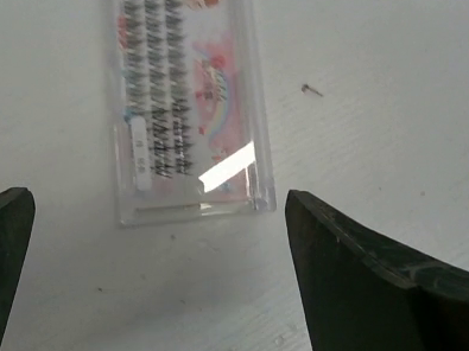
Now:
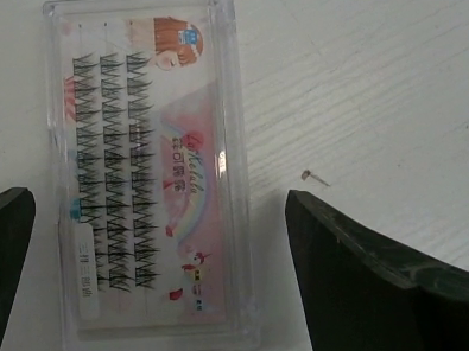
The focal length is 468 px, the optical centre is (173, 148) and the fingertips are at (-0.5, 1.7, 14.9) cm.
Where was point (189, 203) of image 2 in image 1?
[215, 109]
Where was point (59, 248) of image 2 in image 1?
[117, 143]
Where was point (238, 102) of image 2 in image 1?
[253, 34]
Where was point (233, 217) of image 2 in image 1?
[250, 118]
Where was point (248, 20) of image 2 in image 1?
out of view
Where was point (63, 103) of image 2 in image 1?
[116, 34]
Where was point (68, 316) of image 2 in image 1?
[125, 198]
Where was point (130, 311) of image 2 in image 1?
[172, 193]
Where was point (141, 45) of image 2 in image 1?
out of view
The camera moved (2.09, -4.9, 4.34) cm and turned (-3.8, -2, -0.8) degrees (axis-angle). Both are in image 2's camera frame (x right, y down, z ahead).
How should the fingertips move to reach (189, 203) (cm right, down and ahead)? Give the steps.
Match in image 1: (215, 109)
Lens distortion: small
Without the rotation = (215, 109) rotated by (3.8, 2, 0.8) degrees = (233, 78)
Shift in y = 78 - 203 = -125 px
Pixels from centre = 78 - 148 = -70 px
Depth = (focal length * move down - pixels from centre * move ahead) / shift = (468 * (-4.9) - (-70) * 4.34) / (-125) = (-2293.2 - (-303.8)) / (-125) = -1989.4 / (-125) = 15.9 cm
Right of the camera = (x - centre x) * depth / focal length = (189 - 173) * 15.9 / 468 = 0.5 cm
Down from the camera = (y - centre y) * depth / focal length = (203 - 148) * 15.9 / 468 = 1.9 cm
From the fingertips = (right, down, depth) - fingertips = (0.5, 1.9, 15.9) - (-0.5, 1.7, 14.9) = (1.0, 0.2, 1.0) cm
If I closed now, would that point be between the fingertips? yes
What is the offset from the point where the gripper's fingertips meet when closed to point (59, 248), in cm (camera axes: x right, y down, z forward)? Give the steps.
Match in image 1: (117, 143)
Lens distortion: small
Without the rotation = (117, 143) rotated by (3.8, 2, 0.8) degrees = (134, 111)
Shift in y = 111 - 248 = -137 px
Pixels from centre = 111 - 148 = -37 px
Depth = (focal length * move down - pixels from centre * move ahead) / shift = (468 * (-4.9) - (-37) * 4.34) / (-137) = (-2293.2 - (-160.58)) / (-137) = -2132.62 / (-137) = 15.6 cm
Right of the camera = (x - centre x) * depth / focal length = (59 - 173) * 15.6 / 468 = -3.8 cm
Down from the camera = (y - centre y) * depth / focal length = (248 - 148) * 15.6 / 468 = 3.3 cm
From the fingertips = (right, down, depth) - fingertips = (-3.8, 3.3, 15.6) - (-0.5, 1.7, 14.9) = (-3.3, 1.6, 0.7) cm
If I closed now, would that point be between the fingertips? maybe
